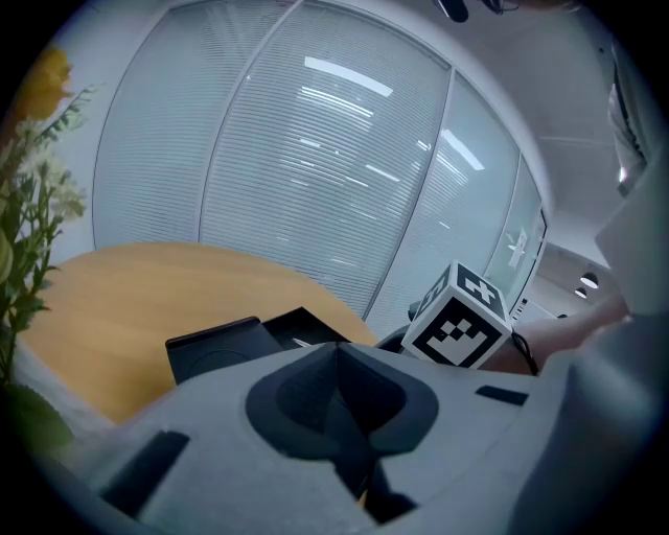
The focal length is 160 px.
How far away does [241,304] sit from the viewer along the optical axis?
339 mm

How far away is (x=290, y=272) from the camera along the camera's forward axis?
60.7cm

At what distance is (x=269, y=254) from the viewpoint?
778 mm

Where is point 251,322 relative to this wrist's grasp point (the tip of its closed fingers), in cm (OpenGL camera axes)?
(-13.6, -3.1, -10.6)

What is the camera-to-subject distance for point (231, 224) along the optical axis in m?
0.68

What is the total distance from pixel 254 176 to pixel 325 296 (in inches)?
24.85

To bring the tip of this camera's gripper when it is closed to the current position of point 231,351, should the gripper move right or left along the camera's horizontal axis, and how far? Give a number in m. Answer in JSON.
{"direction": "left", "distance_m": 0.141}

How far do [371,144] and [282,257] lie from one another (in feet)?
2.41

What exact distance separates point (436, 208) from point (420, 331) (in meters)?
1.00

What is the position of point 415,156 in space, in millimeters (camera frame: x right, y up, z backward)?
(437, 607, -706)

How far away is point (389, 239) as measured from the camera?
867mm

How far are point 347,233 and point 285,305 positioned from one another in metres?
0.53

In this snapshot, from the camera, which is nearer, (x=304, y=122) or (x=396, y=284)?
(x=304, y=122)

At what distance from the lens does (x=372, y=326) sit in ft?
3.57

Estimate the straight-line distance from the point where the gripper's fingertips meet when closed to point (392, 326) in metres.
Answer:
1.18

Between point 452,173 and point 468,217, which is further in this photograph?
point 468,217

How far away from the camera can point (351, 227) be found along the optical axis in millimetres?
803

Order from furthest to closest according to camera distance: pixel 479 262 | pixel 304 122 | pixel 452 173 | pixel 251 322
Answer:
1. pixel 479 262
2. pixel 452 173
3. pixel 304 122
4. pixel 251 322

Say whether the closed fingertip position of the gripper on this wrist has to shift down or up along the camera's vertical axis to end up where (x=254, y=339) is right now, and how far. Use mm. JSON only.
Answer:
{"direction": "down", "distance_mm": 50}

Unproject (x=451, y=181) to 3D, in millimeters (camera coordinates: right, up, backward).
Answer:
(720, 535, -784)

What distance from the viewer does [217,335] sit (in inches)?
6.88

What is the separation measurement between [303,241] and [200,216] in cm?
55.2

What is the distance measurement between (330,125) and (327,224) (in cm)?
48.5

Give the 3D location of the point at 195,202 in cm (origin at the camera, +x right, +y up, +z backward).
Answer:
(-68.3, 31.7, -59.0)

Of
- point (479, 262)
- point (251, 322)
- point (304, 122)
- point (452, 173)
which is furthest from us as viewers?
point (479, 262)

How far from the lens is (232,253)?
58.0 cm

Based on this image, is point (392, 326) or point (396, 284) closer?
point (396, 284)
